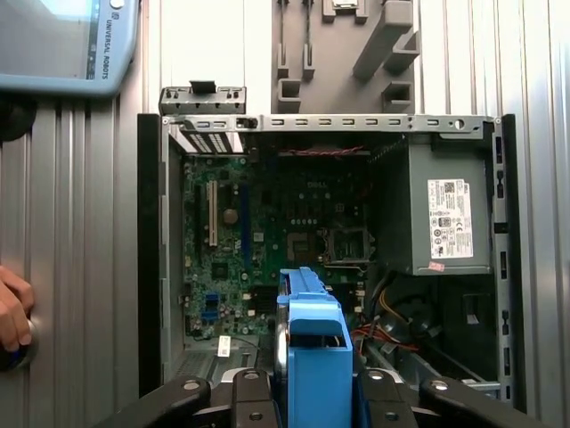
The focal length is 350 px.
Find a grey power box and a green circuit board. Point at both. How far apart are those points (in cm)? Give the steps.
Grey power box: at (432, 218), depth ≈ 34.3 cm
Green circuit board: at (264, 218), depth ≈ 47.5 cm
Offset across the image ≈ 17.2 cm
Depth offset = 47.5 − 34.3 = 13.2 cm
Straight-line distance = √(offset across the image² + depth offset²) = √(17.2² + 13.2²) = 21.7 cm
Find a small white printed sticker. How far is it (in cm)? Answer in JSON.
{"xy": [224, 343], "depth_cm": 42.1}
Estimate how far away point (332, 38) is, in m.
0.50
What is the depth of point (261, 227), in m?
0.47
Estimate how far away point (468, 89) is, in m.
0.52
